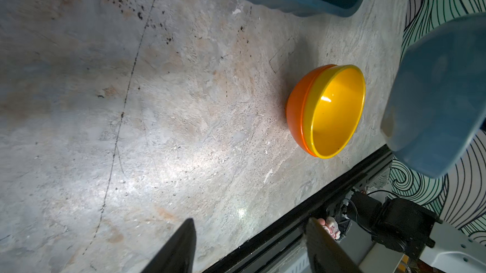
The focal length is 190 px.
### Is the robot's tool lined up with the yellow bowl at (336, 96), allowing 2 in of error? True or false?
False.

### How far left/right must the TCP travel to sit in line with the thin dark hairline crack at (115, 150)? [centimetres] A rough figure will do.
Probably 11 cm left.

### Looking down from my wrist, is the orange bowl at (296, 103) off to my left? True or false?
False.

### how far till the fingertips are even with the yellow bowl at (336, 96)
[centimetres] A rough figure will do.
19 cm forward.

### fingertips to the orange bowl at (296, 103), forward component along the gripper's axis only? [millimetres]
It's 146 mm.

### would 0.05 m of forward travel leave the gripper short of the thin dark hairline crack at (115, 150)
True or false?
True.

